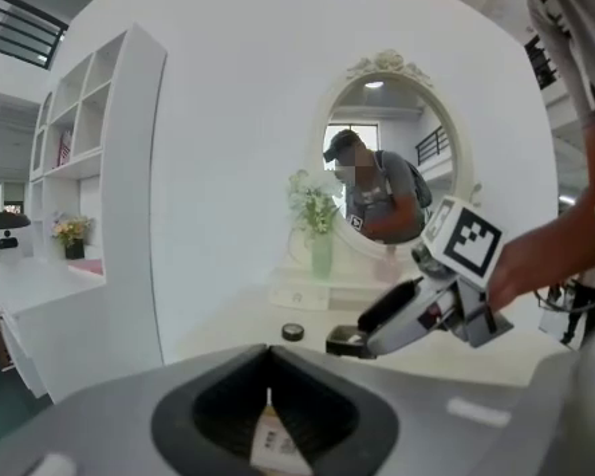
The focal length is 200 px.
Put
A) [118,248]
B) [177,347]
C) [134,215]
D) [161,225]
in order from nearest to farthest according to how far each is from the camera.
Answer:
[177,347]
[118,248]
[134,215]
[161,225]

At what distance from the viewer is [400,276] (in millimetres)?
621

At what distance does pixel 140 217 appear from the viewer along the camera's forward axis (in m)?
0.72

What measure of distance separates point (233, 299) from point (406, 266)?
56.3 centimetres

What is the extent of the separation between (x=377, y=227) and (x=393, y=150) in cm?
26.9

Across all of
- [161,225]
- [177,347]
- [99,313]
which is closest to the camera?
[177,347]

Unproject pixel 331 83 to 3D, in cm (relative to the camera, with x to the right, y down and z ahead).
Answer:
(13.6, -53.8, 62.1)

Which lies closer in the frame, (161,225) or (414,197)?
(414,197)

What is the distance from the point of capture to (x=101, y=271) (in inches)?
24.34

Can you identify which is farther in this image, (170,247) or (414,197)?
(170,247)

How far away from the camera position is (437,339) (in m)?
0.42

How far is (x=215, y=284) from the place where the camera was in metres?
0.76

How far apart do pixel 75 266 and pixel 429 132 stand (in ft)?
5.33

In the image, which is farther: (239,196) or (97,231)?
(97,231)

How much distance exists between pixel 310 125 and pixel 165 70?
844 mm

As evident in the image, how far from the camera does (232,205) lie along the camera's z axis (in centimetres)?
72.3

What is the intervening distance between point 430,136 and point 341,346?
743 millimetres

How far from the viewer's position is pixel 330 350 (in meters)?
0.27

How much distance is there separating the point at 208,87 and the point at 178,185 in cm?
45.2

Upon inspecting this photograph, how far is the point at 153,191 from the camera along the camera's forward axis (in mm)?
773

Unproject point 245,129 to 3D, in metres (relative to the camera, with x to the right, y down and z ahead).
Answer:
(-0.183, -0.413, 0.694)

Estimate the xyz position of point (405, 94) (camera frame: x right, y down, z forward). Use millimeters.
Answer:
(400, -508, 617)

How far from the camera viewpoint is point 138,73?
1.932ft
